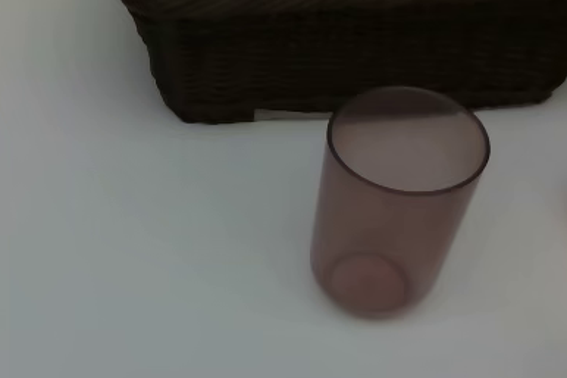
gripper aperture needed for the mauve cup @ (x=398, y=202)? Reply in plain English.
Measured across, the mauve cup @ (x=398, y=202) comes to 6.4 cm.
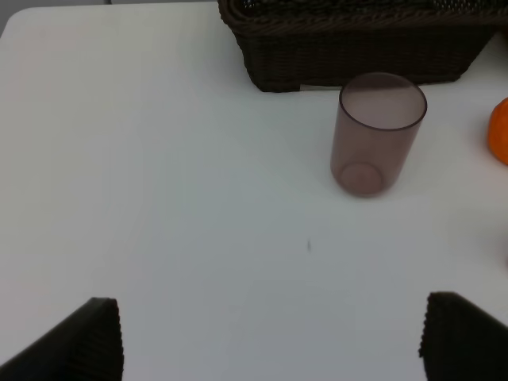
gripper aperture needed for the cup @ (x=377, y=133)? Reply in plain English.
Measured across, the cup @ (x=377, y=133) comes to 6.5 cm.
